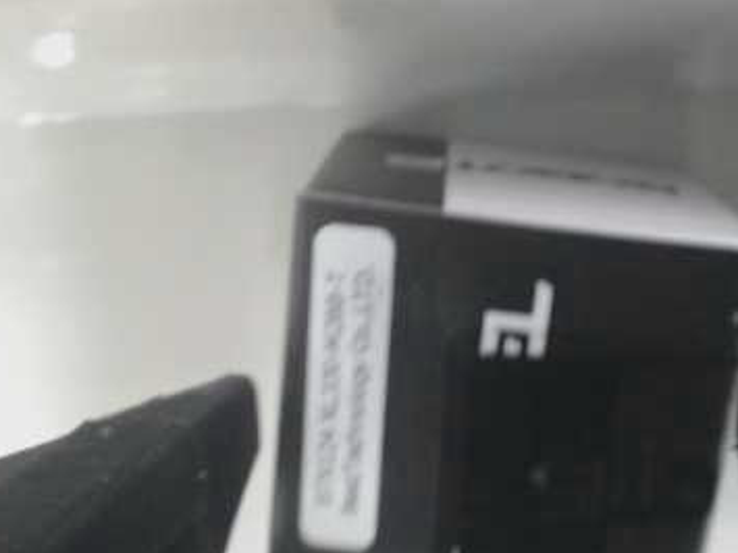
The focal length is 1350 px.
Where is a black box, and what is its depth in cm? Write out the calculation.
Position in the image: (508, 435)
Edge pixels: (282, 404), (719, 477)
Size in the image = √((719 − 282)² + (477 − 404)²) = 443 px
Physical size ≈ 4.6 cm
Distance = focal length × physical size / size in the image = 1350 × 4.6 / 443 = 14.0 cm
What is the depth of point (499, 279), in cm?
13.4
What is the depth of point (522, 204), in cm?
14.1
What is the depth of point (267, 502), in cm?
20.0
